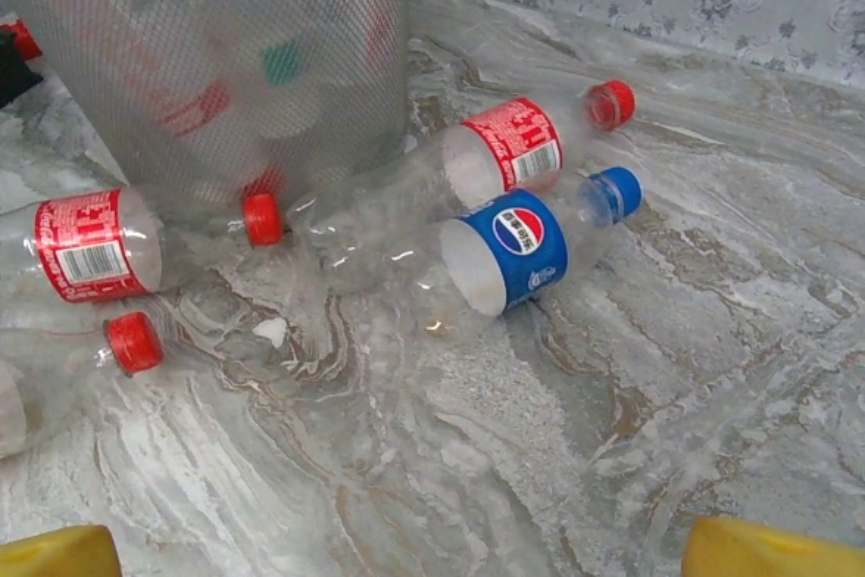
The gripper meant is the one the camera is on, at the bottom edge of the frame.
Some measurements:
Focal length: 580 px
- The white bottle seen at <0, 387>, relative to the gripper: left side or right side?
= left
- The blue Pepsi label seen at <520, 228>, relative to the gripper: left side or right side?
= right
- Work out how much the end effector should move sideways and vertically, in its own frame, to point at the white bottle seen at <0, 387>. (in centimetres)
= left: 18.5 / down: 6.4
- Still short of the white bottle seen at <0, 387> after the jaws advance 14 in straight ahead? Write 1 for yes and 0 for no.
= 0
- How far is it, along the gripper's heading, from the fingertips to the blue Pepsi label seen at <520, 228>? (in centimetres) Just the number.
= 21.5
